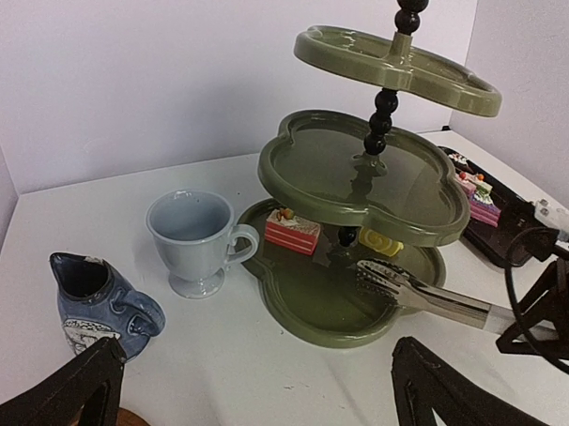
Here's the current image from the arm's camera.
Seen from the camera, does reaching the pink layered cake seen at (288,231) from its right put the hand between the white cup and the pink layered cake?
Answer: No
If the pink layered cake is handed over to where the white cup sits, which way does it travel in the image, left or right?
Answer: Left
